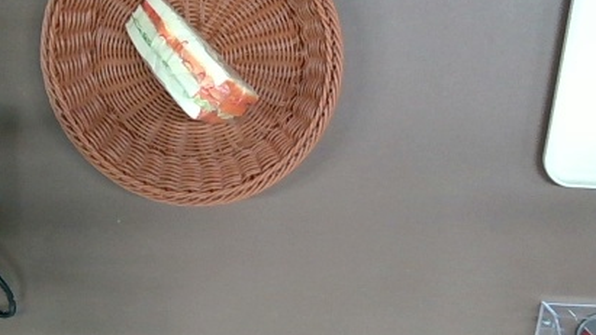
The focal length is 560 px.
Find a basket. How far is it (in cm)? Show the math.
Location: (90, 135)
Endpoints: (41, 52), (342, 52)
Apparent size = 342 - 41 = 301 px
Real size ≈ 29.0 cm
Depth = focal length * real size / apparent size = 560 * 29.0 / 301 = 54.0 cm
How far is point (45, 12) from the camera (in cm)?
53.2
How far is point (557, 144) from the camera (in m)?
0.61
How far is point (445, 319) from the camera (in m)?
0.66
